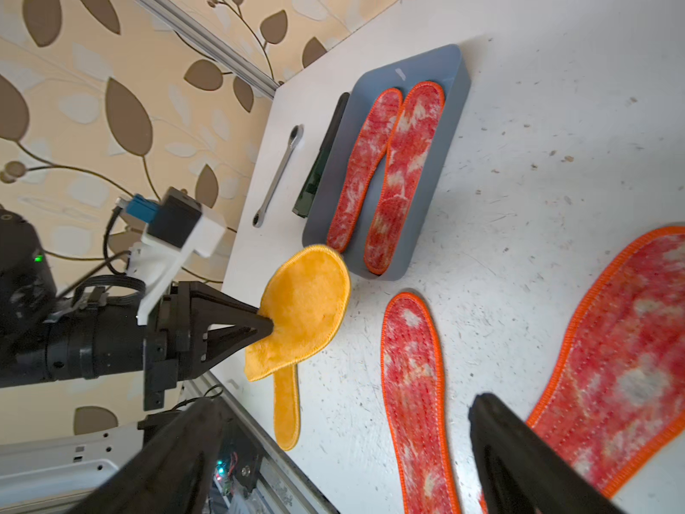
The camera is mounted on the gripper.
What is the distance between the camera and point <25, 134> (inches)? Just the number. 20.8
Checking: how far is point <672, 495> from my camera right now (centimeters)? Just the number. 17.4
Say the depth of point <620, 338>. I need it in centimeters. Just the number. 19.8
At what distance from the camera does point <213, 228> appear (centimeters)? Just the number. 23.1
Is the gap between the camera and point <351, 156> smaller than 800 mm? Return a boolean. true
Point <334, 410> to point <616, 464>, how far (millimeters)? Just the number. 266
